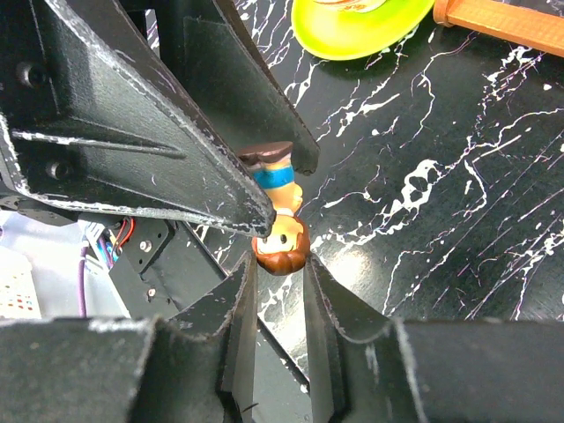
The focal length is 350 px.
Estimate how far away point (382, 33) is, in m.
0.315
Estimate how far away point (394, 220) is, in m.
0.280
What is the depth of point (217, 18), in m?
0.127
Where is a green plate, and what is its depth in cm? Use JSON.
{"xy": [333, 35], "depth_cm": 34.1}
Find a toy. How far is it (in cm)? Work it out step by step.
Location: (280, 253)
Opposite edges: (265, 143), (285, 274)
Apparent span = √((285 - 265)² + (274 - 143)²) = 133 px
Real span ≈ 4.8 cm
Depth = focal length · real span / apparent span = 350 · 4.8 / 133 = 12.6 cm
